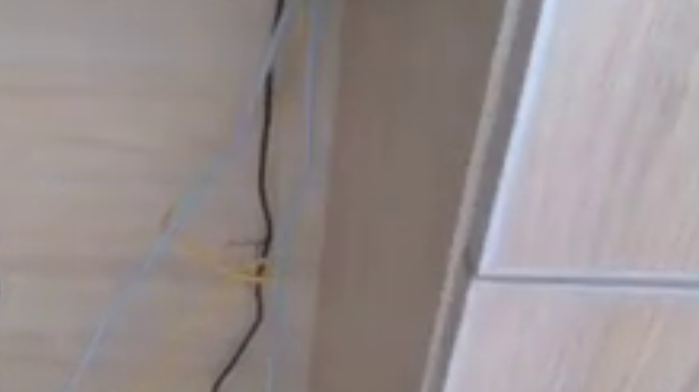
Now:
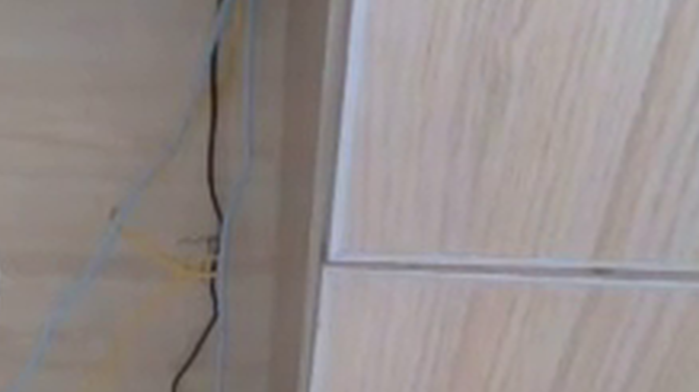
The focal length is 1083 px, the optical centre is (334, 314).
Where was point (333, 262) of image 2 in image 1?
[482, 276]
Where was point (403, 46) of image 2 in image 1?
[584, 62]
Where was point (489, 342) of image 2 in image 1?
[625, 352]
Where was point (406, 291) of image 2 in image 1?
[551, 303]
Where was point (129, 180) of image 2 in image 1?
[178, 184]
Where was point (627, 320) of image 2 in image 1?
out of view
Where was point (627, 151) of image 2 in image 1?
out of view
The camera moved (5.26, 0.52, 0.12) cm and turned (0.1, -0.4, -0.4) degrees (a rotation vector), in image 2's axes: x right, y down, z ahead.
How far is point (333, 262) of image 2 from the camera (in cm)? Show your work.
Match in image 1: (482, 276)
Lens distortion: small
With the camera's turn undone = (482, 276) rotated by (-0.1, 0.4, 0.4) degrees = (490, 279)
Parallax in x = 490 - 333 = 157 px
Pixels from centre = 490 - 334 = 156 px
Depth = (focal length * move right - pixels from centre * move ahead) / parallax = (1083 * 5.26 - 156 * 0.12) / 157 = (5696.58 - 18.72) / 157 = 5677.86 / 157 = 36.2 cm
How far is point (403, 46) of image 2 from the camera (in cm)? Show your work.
Match in image 1: (584, 62)
Lens distortion: small
With the camera's turn undone = (584, 62) rotated by (-0.1, 0.4, 0.4) degrees = (594, 65)
Parallax in x = 594 - 403 = 191 px
Pixels from centre = 594 - 334 = 260 px
Depth = (focal length * move right - pixels from centre * move ahead) / parallax = (1083 * 5.26 - 260 * 0.12) / 191 = (5696.58 - 31.2) / 191 = 5665.38 / 191 = 29.7 cm
